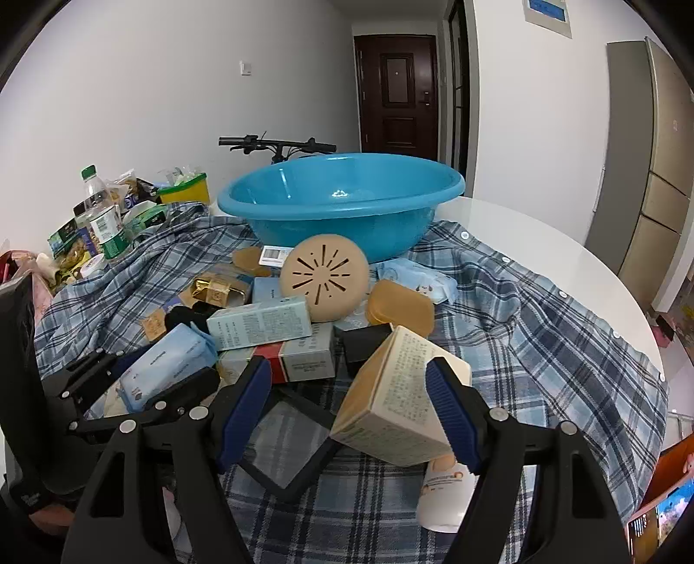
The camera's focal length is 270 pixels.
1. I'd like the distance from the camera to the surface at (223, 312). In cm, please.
Approx. 19.9 centimetres.
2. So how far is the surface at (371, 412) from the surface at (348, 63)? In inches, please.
Approx. 161.8 inches.
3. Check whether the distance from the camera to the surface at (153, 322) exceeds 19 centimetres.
Yes.
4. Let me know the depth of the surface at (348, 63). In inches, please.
Approx. 106.6 inches.
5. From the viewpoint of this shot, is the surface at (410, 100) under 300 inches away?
Yes.
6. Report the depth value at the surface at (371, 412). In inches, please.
Approx. 4.2 inches.
